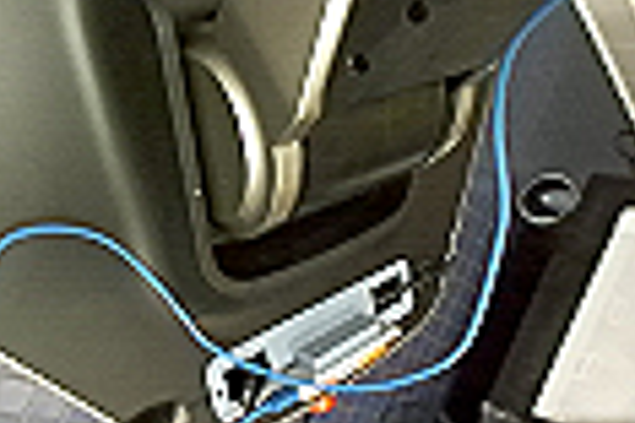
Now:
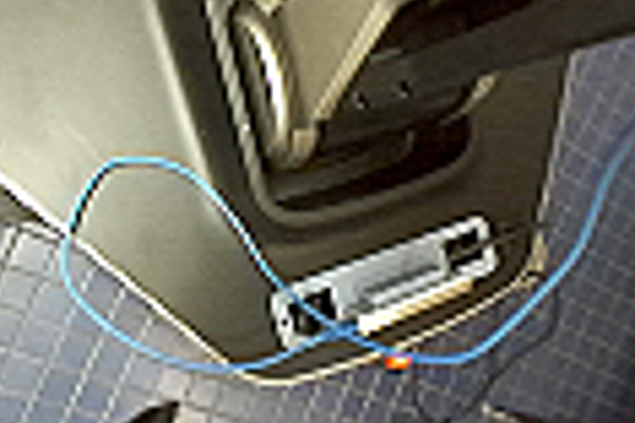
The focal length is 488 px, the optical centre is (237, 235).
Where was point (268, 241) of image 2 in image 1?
[205, 311]
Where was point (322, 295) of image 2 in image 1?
[258, 359]
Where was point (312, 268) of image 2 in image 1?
[246, 333]
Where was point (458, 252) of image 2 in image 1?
[385, 295]
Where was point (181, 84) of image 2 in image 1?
[110, 123]
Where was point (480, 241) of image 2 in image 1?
[401, 284]
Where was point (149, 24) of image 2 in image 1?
[67, 38]
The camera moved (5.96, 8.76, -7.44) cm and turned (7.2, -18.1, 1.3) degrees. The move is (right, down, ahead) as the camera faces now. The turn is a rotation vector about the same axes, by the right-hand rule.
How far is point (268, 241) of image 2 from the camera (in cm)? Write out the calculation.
Match in image 1: (205, 311)
Lens distortion: small
Corrected for the turn = (205, 311) rotated by (-7.2, 18.1, -1.3) degrees = (366, 378)
Shift in y = 378 - 241 = 137 px
Pixels from centre = 378 - 235 = 143 px
Depth = (focal length × move down - pixels from centre × move ahead) / shift = (488 × 8.76 - 143 × (-7.44)) / 137 = (4274.88 - (-1063.92)) / 137 = 5338.8 / 137 = 39.0 cm
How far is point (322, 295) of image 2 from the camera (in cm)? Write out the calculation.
Match in image 1: (258, 359)
Lens distortion: small
Corrected for the turn = (258, 359) rotated by (-7.2, 18.1, -1.3) degrees = (429, 436)
Shift in y = 436 - 295 = 141 px
Pixels from centre = 436 - 235 = 201 px
Depth = (focal length × move down - pixels from centre × move ahead) / shift = (488 × 8.76 - 201 × (-7.44)) / 141 = (4274.88 - (-1495.44)) / 141 = 5770.32 / 141 = 40.9 cm
